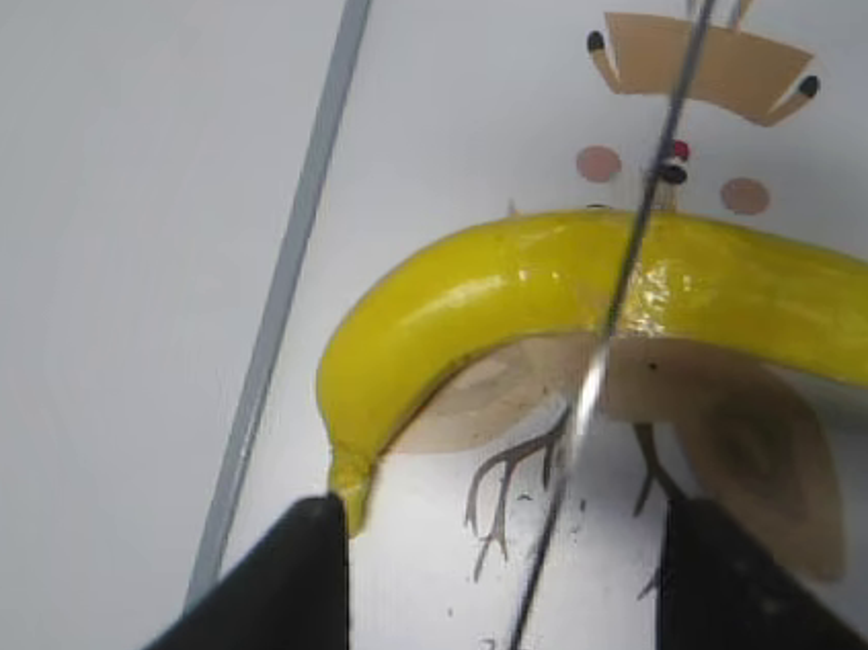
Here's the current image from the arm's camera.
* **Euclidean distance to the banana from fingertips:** 157 millimetres
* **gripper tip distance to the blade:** 172 millimetres
